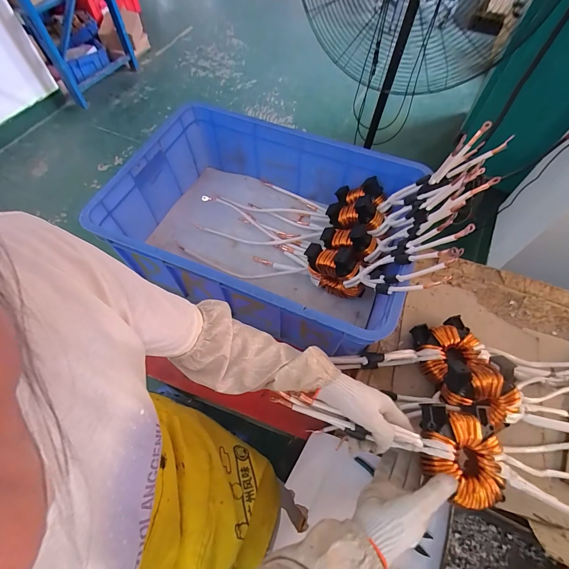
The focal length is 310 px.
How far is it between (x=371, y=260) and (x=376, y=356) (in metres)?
0.20

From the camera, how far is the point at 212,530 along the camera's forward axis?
48.0cm

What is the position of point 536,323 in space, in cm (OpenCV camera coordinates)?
(53.3, 8.3, 65.5)

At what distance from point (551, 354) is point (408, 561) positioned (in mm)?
476

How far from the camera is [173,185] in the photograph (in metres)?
0.79

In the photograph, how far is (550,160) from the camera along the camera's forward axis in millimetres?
1173

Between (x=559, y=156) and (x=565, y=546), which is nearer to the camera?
(x=565, y=546)

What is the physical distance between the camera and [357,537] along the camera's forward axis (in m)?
0.34

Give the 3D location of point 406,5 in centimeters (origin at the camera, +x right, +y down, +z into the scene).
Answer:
(37.8, -86.2, 95.5)

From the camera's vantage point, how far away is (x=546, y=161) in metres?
1.20

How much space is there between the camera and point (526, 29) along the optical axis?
47.32 inches

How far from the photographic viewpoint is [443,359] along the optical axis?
0.56 m

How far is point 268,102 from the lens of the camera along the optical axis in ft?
7.67

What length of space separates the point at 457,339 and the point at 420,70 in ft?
3.54

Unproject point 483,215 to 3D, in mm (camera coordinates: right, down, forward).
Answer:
(950, -328, 1475)

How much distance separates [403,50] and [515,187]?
2.443ft

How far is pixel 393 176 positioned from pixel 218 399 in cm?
59.9

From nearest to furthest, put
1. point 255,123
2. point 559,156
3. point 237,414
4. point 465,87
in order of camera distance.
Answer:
point 255,123
point 237,414
point 559,156
point 465,87

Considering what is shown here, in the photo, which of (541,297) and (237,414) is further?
(237,414)

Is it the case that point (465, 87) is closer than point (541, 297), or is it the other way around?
point (541, 297)

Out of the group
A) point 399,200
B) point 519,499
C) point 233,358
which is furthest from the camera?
point 399,200

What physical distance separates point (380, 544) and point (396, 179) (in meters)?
0.64

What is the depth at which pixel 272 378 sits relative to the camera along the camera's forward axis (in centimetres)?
43.3
